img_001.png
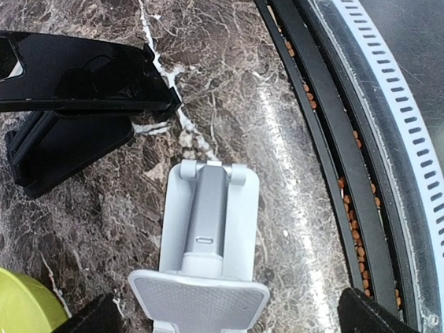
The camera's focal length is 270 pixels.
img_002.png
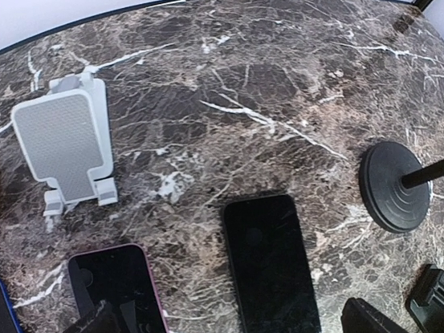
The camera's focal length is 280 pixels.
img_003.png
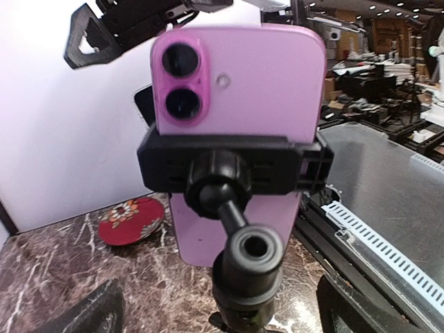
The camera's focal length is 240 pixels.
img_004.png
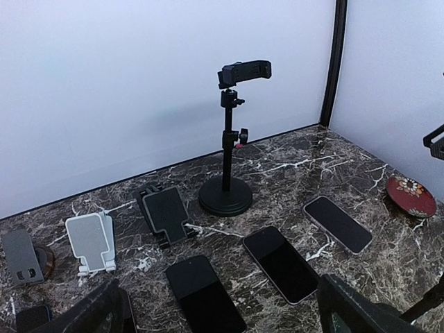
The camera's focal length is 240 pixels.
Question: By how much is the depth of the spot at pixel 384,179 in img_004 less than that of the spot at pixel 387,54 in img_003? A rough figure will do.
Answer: 339 centimeters

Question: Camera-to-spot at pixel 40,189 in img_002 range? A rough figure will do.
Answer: 22 centimeters

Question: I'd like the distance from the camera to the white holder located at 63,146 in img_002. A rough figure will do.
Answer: 19 centimeters

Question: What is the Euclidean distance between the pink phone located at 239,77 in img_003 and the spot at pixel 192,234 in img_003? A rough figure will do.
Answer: 9 centimeters

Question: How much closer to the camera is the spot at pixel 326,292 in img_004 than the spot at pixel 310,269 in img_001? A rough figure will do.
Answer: 10 centimeters

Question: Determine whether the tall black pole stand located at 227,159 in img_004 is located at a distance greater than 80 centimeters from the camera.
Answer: no

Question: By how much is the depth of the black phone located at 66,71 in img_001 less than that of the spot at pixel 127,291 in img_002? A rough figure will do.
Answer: 6 centimeters

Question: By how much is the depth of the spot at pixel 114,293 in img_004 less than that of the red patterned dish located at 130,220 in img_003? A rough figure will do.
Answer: 41 centimeters

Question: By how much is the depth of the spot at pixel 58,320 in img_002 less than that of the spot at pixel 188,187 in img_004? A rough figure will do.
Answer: 34 centimeters

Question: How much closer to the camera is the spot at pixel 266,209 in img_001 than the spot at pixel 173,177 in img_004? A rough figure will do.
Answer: 36 centimeters

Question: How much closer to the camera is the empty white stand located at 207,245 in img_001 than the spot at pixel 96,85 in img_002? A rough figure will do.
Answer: 12 centimeters

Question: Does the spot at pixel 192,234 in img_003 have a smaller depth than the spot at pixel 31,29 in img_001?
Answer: yes

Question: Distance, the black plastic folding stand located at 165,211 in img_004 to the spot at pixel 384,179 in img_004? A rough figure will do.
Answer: 56 centimeters

